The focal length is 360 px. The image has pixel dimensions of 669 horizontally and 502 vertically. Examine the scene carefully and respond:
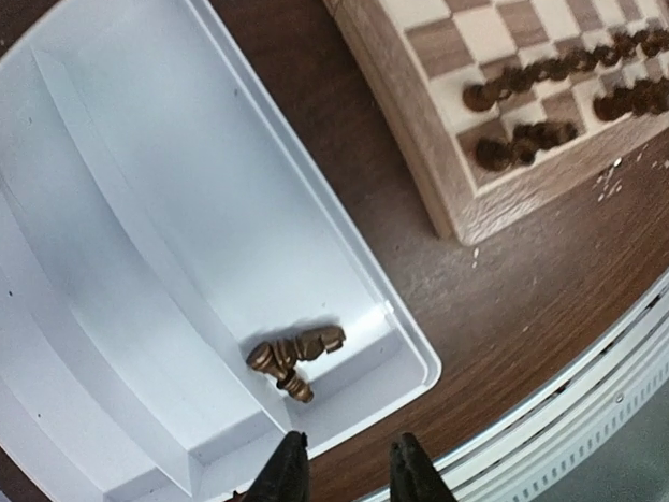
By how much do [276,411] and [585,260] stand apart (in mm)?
229

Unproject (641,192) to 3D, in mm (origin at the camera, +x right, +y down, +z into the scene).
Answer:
(246, -49, 216)

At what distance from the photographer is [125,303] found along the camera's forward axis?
18.1cm

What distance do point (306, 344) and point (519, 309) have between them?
14.0cm

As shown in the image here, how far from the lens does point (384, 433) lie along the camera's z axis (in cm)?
21.8

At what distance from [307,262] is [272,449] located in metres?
0.109

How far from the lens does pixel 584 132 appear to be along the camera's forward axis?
6.91 inches

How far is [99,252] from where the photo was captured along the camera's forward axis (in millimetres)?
175

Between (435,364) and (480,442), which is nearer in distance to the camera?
(435,364)

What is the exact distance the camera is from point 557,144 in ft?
0.459

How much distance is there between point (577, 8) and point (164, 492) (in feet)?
1.367

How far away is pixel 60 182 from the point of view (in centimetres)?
16.6

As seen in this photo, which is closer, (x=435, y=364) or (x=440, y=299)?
(x=435, y=364)

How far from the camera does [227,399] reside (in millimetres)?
197

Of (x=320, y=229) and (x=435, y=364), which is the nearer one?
(x=435, y=364)

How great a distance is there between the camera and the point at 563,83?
16.9 cm

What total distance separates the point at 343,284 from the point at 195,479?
0.505 ft

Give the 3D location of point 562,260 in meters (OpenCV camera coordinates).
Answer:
(0.155, 0.006, 0.214)

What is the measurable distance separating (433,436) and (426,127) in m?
0.200

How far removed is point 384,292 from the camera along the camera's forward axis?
16.0 centimetres

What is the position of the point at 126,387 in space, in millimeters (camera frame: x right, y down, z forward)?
(-129, 83, 187)
